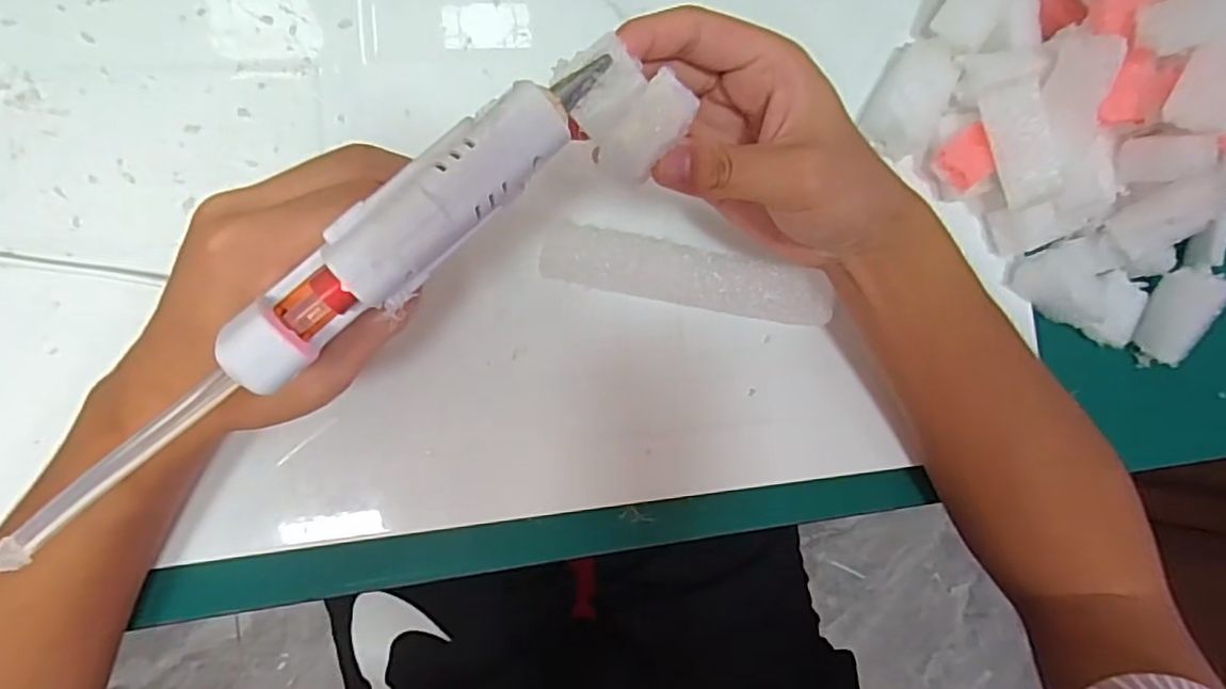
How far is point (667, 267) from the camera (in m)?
0.320
